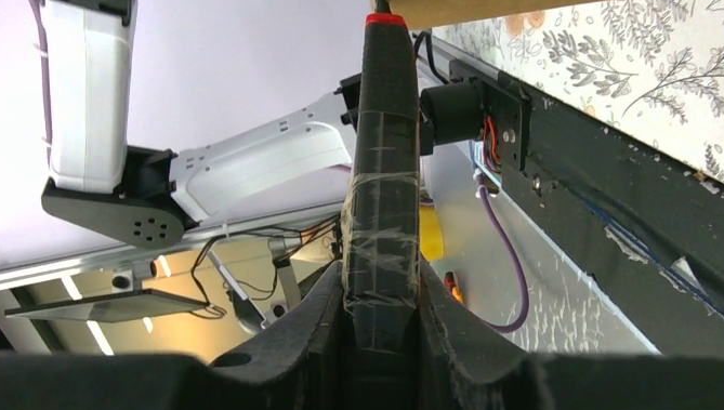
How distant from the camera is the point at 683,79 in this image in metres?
0.24

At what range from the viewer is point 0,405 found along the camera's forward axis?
33 mm

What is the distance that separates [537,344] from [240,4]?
618mm

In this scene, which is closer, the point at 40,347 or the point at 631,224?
the point at 631,224

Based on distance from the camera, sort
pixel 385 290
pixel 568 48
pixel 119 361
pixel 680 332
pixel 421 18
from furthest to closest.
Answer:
pixel 568 48, pixel 680 332, pixel 421 18, pixel 385 290, pixel 119 361

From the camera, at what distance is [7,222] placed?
2.647ft

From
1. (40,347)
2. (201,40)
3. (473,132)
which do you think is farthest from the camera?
(40,347)

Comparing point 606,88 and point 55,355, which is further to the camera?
point 606,88

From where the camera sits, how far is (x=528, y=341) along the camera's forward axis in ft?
1.68

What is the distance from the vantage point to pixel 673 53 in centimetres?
23.9

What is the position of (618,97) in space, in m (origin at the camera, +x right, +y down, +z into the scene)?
(0.164, -0.068, 0.290)

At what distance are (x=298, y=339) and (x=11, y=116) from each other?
0.85 meters

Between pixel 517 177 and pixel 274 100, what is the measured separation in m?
0.47

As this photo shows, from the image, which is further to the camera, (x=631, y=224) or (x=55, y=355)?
(x=631, y=224)

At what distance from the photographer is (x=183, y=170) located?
1.568ft

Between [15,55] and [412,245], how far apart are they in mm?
808

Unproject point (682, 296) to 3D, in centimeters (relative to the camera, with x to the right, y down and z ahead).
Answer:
(18.7, 5.4, 26.1)

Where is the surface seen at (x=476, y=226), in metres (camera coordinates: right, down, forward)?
(0.156, 0.029, 0.627)

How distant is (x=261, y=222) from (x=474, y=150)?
1.439 ft

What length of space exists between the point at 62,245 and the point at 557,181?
2.735 feet

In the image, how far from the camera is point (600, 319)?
35.5cm

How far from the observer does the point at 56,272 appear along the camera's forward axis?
84.1 cm

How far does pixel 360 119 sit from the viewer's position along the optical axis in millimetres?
127
